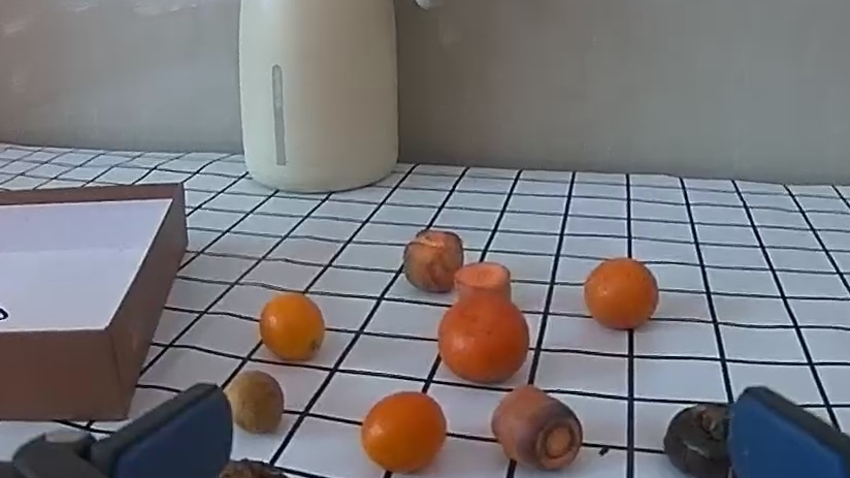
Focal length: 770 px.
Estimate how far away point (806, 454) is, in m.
0.101
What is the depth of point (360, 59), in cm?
59.4
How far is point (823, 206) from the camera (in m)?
0.596
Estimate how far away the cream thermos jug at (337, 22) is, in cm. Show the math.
Actual span ≈ 12.5 cm
Edge pixels: (240, 22), (394, 22)
Span in the image = 394 - 240 = 154 px
Depth = focal length * actual span / span in the image = 770 * 12.5 / 154 = 62.5 cm
